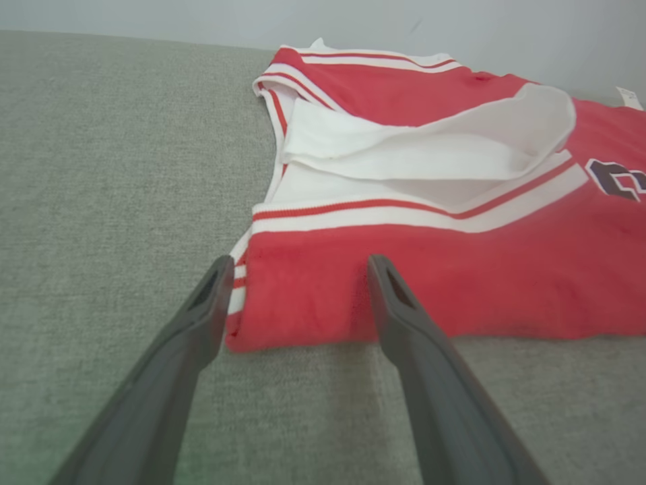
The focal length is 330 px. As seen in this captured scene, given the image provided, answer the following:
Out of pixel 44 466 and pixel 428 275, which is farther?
pixel 428 275

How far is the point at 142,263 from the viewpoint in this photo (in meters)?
0.113

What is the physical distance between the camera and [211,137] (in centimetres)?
16.8

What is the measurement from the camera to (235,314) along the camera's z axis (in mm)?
107

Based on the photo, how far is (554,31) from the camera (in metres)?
0.500

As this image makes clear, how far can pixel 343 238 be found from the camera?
12.9cm

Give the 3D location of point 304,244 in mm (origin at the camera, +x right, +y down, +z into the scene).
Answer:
(-7, 1, 125)

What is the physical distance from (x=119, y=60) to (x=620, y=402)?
324 millimetres

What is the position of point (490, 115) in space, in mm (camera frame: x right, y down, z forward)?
(75, -57, 153)

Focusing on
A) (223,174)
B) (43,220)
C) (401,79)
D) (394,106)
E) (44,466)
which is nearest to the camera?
(44,466)

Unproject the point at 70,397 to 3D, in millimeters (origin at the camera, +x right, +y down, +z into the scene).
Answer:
(-73, 45, 84)

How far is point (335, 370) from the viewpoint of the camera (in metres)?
0.108

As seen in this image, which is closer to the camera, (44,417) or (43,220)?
(44,417)

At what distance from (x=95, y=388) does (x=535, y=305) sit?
6.35 inches

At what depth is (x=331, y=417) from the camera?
0.326ft

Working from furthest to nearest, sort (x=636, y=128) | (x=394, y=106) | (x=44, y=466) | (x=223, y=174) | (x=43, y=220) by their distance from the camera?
(x=636, y=128) > (x=394, y=106) > (x=223, y=174) > (x=43, y=220) > (x=44, y=466)

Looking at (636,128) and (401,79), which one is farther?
(636,128)

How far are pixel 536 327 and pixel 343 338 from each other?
0.269 feet

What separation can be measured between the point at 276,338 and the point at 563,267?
0.133m

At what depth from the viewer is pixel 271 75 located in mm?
203

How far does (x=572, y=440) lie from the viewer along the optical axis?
11.5 cm

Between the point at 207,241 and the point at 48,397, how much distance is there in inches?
2.77

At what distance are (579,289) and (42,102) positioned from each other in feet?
0.912
